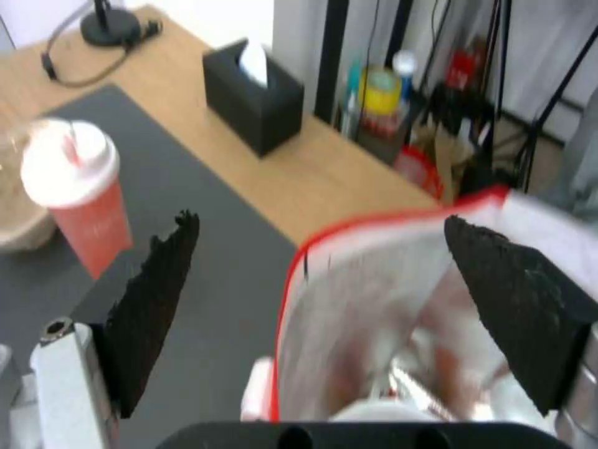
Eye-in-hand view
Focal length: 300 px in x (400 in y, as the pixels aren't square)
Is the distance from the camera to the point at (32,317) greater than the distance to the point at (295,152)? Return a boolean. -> False
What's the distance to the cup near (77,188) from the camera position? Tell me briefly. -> 313 millimeters, roughly.
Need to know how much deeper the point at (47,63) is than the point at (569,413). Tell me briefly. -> It's 620 millimeters deeper.
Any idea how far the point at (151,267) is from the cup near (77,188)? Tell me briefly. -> 296 millimeters or so.
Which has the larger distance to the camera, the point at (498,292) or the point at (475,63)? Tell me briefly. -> That's the point at (475,63).
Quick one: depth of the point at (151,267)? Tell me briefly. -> I'd say 88 millimeters.
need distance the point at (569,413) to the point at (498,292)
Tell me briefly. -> approx 29 millimeters
